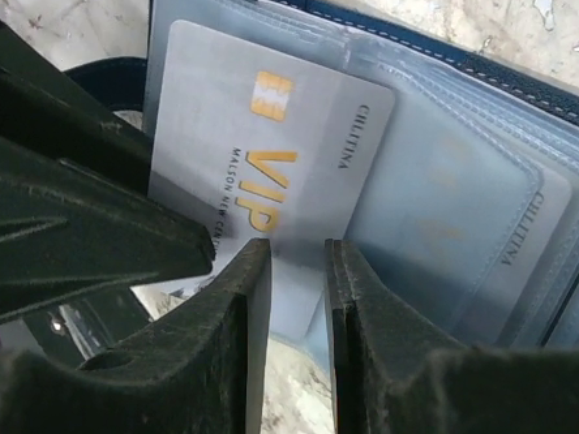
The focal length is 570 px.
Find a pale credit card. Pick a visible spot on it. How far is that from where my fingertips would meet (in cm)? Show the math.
Where the fingertips would meet: at (300, 249), depth: about 14.9 cm
Pale credit card: at (270, 123), depth: about 13.8 cm
Ahead = object depth - fingertip depth = 13.8 - 14.9 = -1.1 cm
Right of the fingertips: about -0.7 cm
Down from the fingertips: about -3.2 cm
Total distance = sqrt(ahead^2 + right^2 + down^2) = sqrt((-1.1)^2 + (-0.7)^2 + (-3.2)^2) = 3.5 cm
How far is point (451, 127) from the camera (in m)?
0.121
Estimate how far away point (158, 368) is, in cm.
6.6
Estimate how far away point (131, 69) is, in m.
0.185
